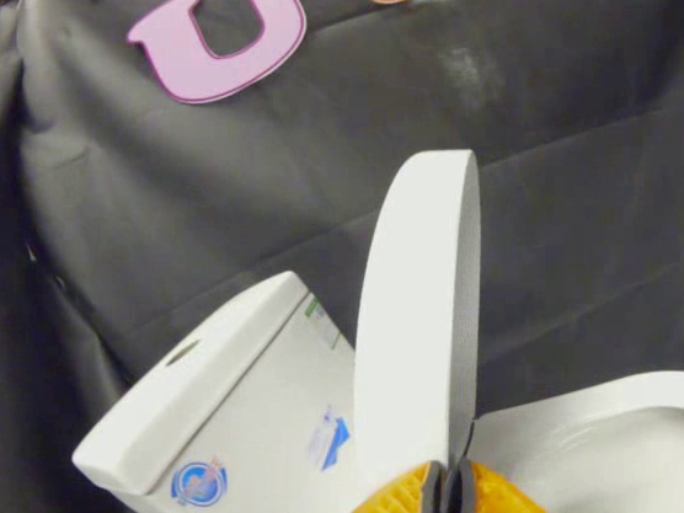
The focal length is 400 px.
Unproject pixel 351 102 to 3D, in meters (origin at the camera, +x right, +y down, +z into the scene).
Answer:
(-0.001, -0.264, 0.570)

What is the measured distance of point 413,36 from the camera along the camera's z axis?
20.96 inches

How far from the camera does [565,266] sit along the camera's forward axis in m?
0.610

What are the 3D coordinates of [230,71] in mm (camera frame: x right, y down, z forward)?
(-195, -330, 556)

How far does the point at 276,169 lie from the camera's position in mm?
596

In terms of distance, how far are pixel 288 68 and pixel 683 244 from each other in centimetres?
82.2

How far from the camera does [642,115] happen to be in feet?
1.819

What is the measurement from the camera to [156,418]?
246 millimetres

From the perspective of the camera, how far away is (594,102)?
552 mm

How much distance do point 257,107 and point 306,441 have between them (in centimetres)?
51.9

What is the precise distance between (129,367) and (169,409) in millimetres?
441

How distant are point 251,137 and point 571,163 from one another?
0.512 meters

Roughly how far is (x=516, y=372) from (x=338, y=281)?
37.0cm

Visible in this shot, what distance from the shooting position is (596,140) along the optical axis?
56.8 centimetres

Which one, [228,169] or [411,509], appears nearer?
[411,509]

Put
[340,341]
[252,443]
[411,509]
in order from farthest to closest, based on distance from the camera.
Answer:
[340,341]
[252,443]
[411,509]

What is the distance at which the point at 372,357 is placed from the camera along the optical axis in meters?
0.133

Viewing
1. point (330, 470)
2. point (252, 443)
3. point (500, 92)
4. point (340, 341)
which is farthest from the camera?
point (500, 92)

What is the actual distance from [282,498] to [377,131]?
54.5 cm

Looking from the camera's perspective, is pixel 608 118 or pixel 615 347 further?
pixel 615 347

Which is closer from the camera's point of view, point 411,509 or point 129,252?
point 411,509

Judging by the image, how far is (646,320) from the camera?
0.627 m

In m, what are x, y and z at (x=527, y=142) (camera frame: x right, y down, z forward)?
(0.279, -0.220, 0.574)
